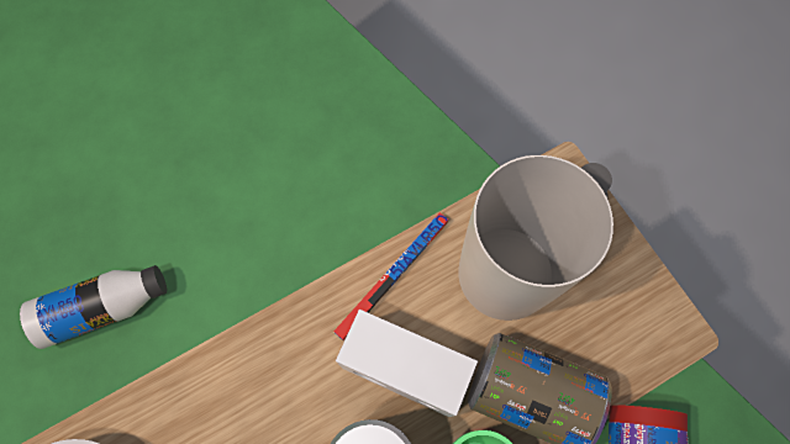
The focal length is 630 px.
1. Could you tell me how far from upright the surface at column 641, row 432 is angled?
61 degrees.
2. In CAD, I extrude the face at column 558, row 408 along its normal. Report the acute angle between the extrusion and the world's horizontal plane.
73 degrees.
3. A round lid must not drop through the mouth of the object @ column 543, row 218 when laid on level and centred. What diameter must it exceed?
4 inches.
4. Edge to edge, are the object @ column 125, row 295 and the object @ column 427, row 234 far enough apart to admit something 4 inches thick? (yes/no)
Yes.
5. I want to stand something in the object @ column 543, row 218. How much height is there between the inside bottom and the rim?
7 inches.
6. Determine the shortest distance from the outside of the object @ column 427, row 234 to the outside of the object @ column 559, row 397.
4 inches.
